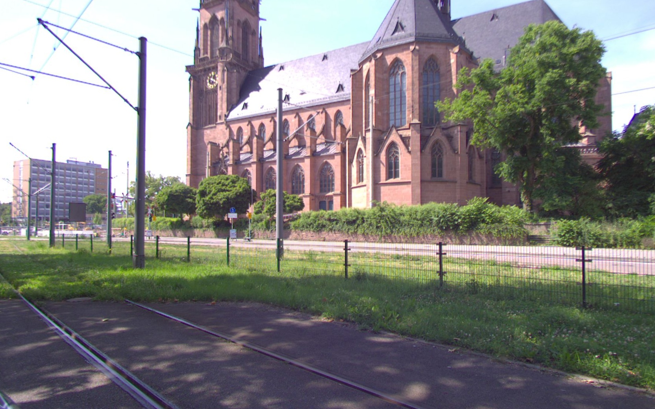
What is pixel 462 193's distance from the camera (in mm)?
40321

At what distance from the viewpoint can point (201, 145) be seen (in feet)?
254

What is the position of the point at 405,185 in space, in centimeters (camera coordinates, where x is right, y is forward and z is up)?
(795, 4050, 184)

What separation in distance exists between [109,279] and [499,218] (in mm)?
26637

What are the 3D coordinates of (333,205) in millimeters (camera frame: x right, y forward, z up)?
(839, 54928, -202)

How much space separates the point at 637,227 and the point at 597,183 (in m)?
7.12

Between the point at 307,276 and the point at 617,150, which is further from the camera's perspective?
the point at 617,150

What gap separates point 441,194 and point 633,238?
57.3ft

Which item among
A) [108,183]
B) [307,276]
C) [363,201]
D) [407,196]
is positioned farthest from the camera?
[363,201]

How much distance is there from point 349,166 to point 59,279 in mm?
37949

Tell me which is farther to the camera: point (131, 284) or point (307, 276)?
point (307, 276)

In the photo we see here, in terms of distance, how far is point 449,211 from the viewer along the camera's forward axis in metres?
30.6

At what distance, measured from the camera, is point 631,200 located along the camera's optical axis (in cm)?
2993

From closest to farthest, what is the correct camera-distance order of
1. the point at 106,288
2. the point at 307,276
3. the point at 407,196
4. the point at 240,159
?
the point at 106,288, the point at 307,276, the point at 407,196, the point at 240,159

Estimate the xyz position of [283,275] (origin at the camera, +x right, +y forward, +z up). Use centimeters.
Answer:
(-134, 1173, -207)

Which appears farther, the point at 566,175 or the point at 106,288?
the point at 566,175

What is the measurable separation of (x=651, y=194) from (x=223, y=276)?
31.4 metres

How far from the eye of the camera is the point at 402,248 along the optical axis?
29.2 m

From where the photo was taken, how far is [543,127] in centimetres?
3173

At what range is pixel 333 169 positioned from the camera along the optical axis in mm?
56920

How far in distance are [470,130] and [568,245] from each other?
61.8ft

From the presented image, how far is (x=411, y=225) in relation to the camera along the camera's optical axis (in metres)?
33.0

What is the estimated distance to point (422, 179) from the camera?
132ft
